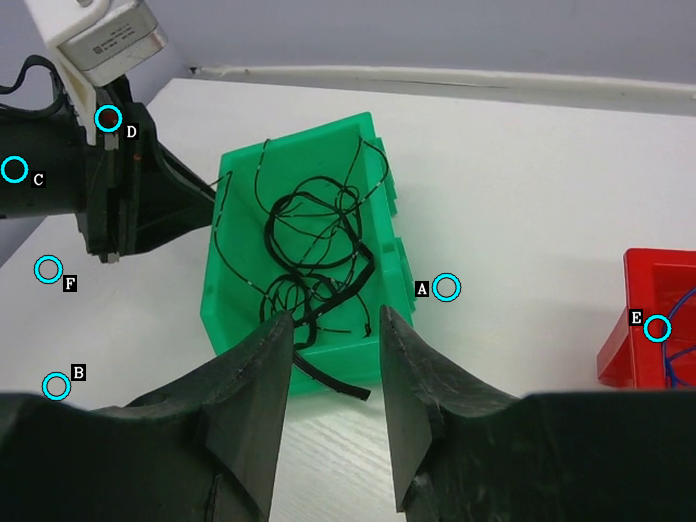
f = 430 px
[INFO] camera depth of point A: 30.4 centimeters.
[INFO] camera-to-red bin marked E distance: 17.7 centimeters.
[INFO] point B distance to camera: 35.6 centimeters.
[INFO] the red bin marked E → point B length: 42.1 centimeters.
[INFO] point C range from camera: 21.2 centimeters.
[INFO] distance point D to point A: 22.9 centimeters.
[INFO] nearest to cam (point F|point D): Point D.
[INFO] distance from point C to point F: 28.1 centimeters.
